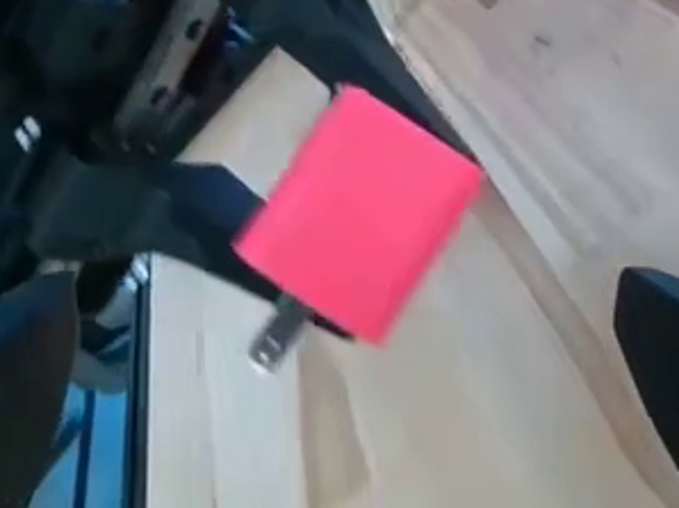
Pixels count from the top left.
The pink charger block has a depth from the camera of 0.135 m.
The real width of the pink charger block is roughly 0.031 m.
